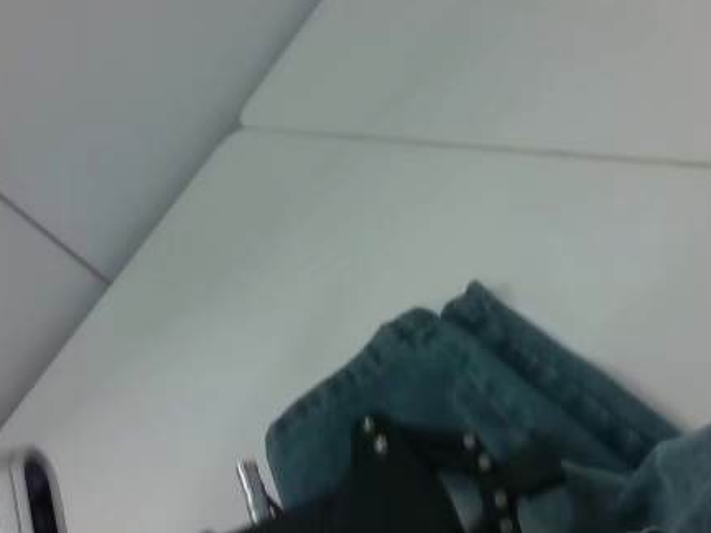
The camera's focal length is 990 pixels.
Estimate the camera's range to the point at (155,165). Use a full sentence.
The range from the camera to the point at (155,165) is 93.6 cm.
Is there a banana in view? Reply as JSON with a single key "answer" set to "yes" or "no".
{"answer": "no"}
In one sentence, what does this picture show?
A crumpled piece of blue-green fabric lies on a white surface, with dark gripper parts in front of it at the bottom of the view.
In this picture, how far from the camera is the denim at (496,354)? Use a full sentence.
From the lens, the denim at (496,354) is about 55.6 cm away.
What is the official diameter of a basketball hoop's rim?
18 inches (about 46 cm)
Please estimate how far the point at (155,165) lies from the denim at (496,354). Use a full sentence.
Measured point to point, the point at (155,165) and the denim at (496,354) are 48.6 cm apart.
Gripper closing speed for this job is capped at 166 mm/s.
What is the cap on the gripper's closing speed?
The gripper's closing speed is capped at 166 mm/s.
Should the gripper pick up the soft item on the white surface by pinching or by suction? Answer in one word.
Pinching
